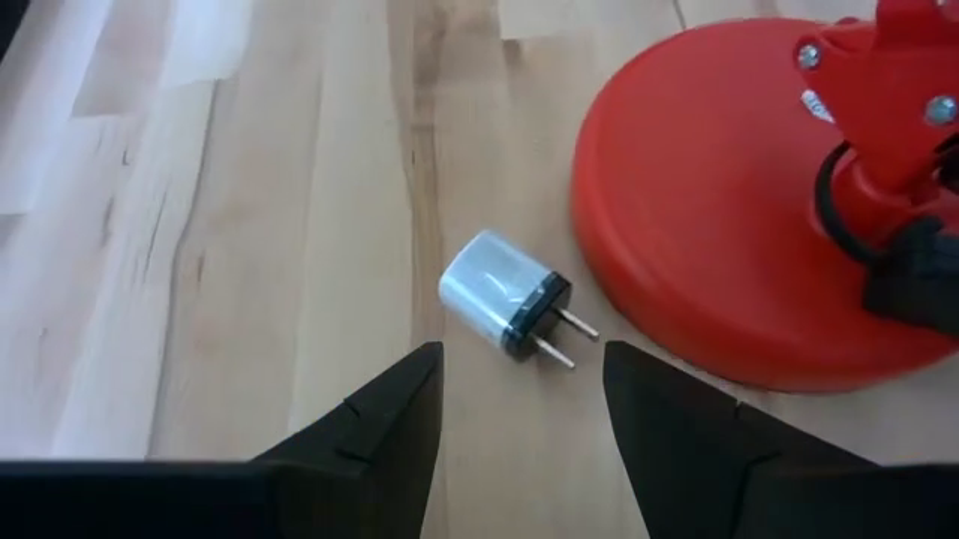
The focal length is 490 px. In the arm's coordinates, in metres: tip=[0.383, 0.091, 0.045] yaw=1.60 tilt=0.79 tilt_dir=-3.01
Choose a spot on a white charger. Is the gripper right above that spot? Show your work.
White charger: pixel (504, 292)
Spot straight below the gripper: (532, 403)
Error right in the image ~ -0.007 m
Error up in the image ~ 0.028 m
Image right, in the arm's axes = (cos(yaw), sin(yaw)) = (cos(1.60), sin(1.60)) = (-0.029, 1.000)
Image up, in the arm's axes = (-sin(yaw), cos(yaw)) = (-1.000, -0.029)
Move = error right * image right + error up * image up = -0.007 * (-0.029, 1.000) + 0.028 * (-1.000, -0.029) = (-0.028, -0.008) m
New position = tip + move = (0.383, 0.091) + (-0.028, -0.008) = (0.355, 0.083) m
Distance to move = sqrt((-0.028)**2 + (-0.008)**2) = 0.029 m
Lined up (within 0.02 m)? 0.029 >= 0.02, so no
